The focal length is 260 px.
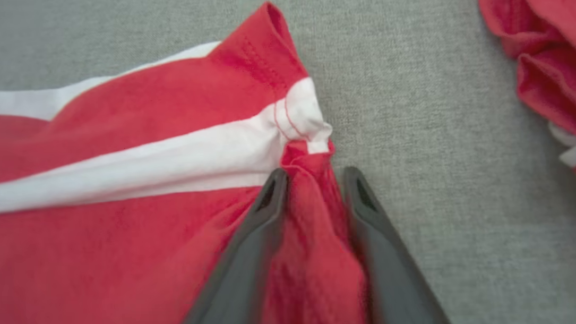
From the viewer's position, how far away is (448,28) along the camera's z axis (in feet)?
0.347

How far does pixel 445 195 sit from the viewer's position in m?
0.086

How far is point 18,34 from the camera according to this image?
158 millimetres

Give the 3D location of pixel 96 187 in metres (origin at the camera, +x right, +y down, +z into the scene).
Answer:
(-0.076, 0.010, 0.108)

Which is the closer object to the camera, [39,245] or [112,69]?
[39,245]

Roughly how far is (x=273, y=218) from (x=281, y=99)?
48mm

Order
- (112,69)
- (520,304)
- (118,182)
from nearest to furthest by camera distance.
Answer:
(520,304) < (118,182) < (112,69)

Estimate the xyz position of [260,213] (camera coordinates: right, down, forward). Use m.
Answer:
(-0.009, 0.017, 0.086)

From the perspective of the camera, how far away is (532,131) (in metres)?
0.087

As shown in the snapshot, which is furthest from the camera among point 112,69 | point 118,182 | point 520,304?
point 112,69

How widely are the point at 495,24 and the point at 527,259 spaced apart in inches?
3.53

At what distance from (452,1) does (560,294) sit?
121 mm

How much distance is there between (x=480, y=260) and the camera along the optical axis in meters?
0.079

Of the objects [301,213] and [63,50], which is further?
[63,50]

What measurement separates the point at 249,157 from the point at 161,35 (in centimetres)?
8.5

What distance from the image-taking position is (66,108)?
12.2 centimetres

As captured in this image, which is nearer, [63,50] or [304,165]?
[304,165]

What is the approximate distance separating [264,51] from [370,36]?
48mm

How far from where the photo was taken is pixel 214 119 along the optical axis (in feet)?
0.358

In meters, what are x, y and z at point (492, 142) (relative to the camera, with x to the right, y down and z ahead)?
(0.074, -0.007, 0.088)

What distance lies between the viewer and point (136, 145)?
0.111 meters

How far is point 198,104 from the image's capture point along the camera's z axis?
0.365 feet
